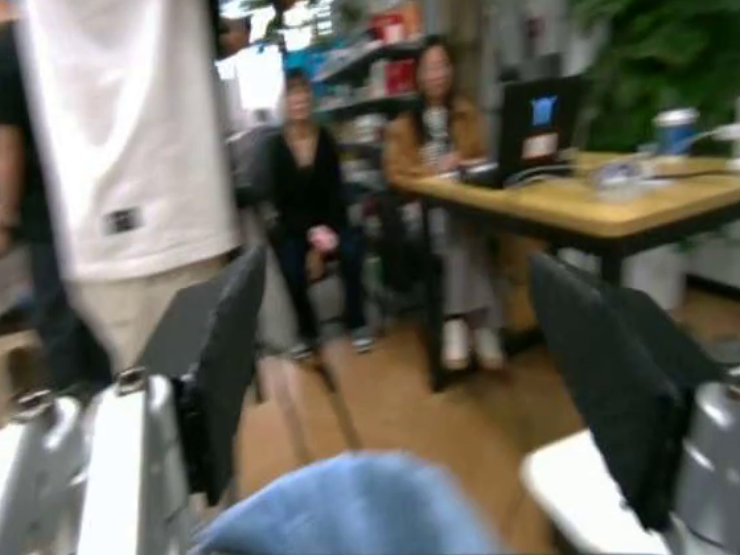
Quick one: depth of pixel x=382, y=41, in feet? 8.4 ft.
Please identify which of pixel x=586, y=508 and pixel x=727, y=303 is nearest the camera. Pixel x=586, y=508.
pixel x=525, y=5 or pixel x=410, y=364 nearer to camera Pixel x=410, y=364.
